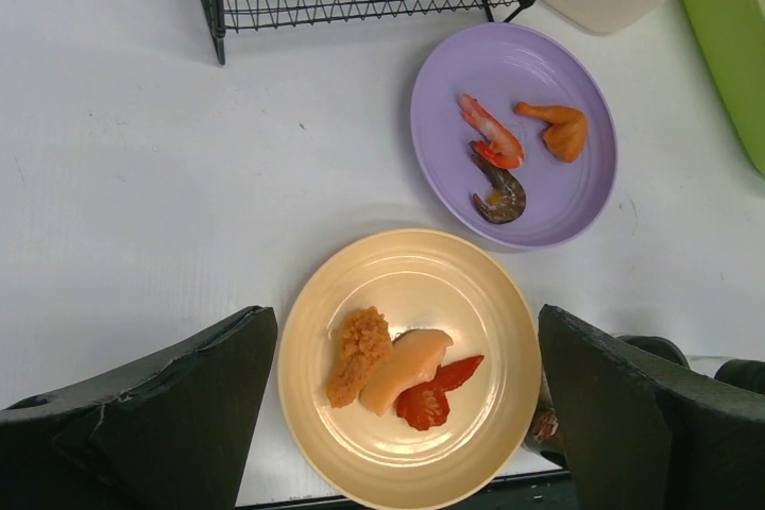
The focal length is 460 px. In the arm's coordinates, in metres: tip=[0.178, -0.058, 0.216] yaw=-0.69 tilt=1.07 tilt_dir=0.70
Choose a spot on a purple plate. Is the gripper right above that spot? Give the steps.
Purple plate: at (495, 63)
Where the gripper would land: (323, 326)
Error right in the image ~ 0.142 m
Error up in the image ~ 0.233 m
Image right, in the arm's axes = (cos(yaw), sin(yaw)) = (cos(-0.69), sin(-0.69)) = (0.771, -0.637)
Image up, in the arm's axes = (-sin(yaw), cos(yaw)) = (0.637, 0.771)
Move = error right * image right + error up * image up = 0.142 * (0.771, -0.637) + 0.233 * (0.637, 0.771) = (0.258, 0.089) m
Goal = tip + move = (0.178, -0.058) + (0.258, 0.089) = (0.436, 0.031) m
Length of the move = sqrt(0.258**2 + 0.089**2) = 0.273 m
Lined up (within 0.02 m)? 0.273 >= 0.02, so no
